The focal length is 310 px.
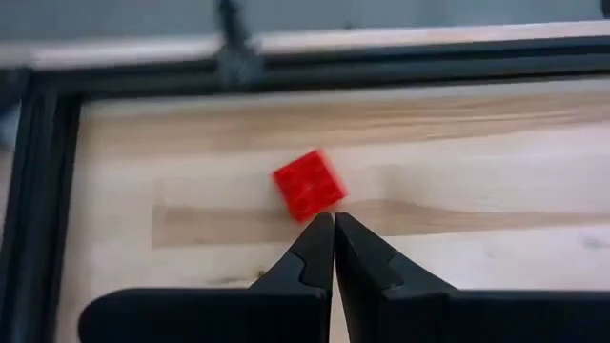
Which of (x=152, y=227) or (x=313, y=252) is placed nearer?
(x=313, y=252)

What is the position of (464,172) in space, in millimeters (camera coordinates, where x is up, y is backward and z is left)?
(1, -187, -96)

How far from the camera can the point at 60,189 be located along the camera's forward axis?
0.593 feet

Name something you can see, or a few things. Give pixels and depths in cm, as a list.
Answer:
- small red block (309,185): 17.3 cm

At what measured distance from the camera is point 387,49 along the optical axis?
0.640 feet

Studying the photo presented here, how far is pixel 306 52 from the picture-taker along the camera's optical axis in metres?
0.19

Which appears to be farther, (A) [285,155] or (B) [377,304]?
(A) [285,155]

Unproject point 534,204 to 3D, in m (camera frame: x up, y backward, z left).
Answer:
(-0.018, -0.183, -0.136)

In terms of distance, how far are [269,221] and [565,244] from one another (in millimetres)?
173

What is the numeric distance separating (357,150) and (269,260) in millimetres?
84

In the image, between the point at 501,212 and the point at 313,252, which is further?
the point at 501,212

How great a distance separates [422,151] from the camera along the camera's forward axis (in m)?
0.19

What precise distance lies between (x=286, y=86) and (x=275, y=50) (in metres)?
0.02

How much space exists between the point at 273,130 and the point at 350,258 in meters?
0.13

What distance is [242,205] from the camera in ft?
0.59

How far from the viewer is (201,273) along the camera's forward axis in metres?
0.17

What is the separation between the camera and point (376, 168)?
187mm

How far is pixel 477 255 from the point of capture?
0.18 meters
